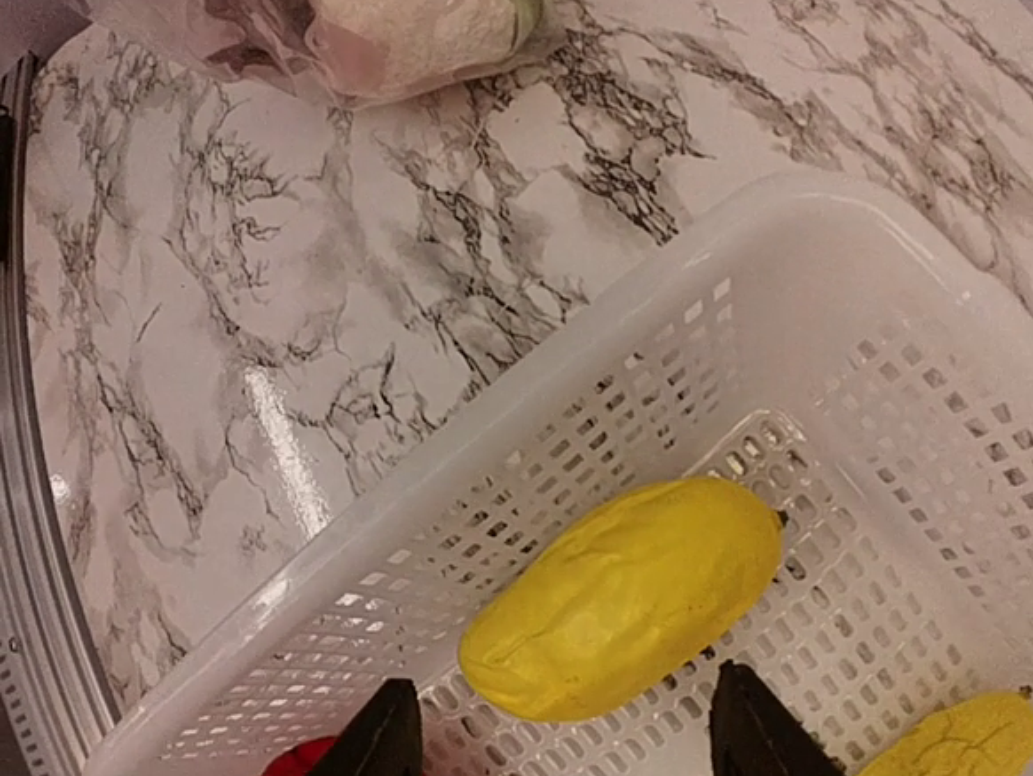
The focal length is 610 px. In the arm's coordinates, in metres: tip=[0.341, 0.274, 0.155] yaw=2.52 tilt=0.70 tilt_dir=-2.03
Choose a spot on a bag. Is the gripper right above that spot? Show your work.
Bag: pixel (352, 41)
Where the gripper would land: (596, 633)
Gap right in the picture: about -0.094 m
Gap up in the picture: about 0.231 m
Picture right, in the arm's axes = (cos(yaw), sin(yaw)) = (cos(2.52), sin(2.52)) = (-0.813, 0.582)
Picture up, in the arm's axes = (-sin(yaw), cos(yaw)) = (-0.582, -0.813)
Move = gap right * picture right + gap up * picture up = -0.094 * (-0.813, 0.582) + 0.231 * (-0.582, -0.813) = (-0.058, -0.243) m
Goal = tip + move = (0.341, 0.274) + (-0.058, -0.243) = (0.283, 0.031) m
Length of the move = sqrt((-0.058)^2 + (-0.243)^2) = 0.250 m
Lined up (within 0.02 m)? 0.250 >= 0.02, so no
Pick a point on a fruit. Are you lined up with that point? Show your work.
Fruit: pixel (645, 583)
Where the gripper would land: (596, 633)
Gap right in the picture: about 0.015 m
Gap up in the picture: about 0.015 m
Picture right, in the arm's axes = (cos(yaw), sin(yaw)) = (cos(2.52), sin(2.52)) = (-0.813, 0.582)
Picture up, in the arm's axes = (-sin(yaw), cos(yaw)) = (-0.582, -0.813)
Move = gap right * picture right + gap up * picture up = 0.015 * (-0.813, 0.582) + 0.015 * (-0.582, -0.813) = (-0.021, -0.003) m
Goal = tip + move = (0.341, 0.274) + (-0.021, -0.003) = (0.320, 0.271) m
Length of the move = sqrt((-0.021)^2 + (-0.003)^2) = 0.021 m
Lined up (within 0.02 m)? 0.021 >= 0.02, so no
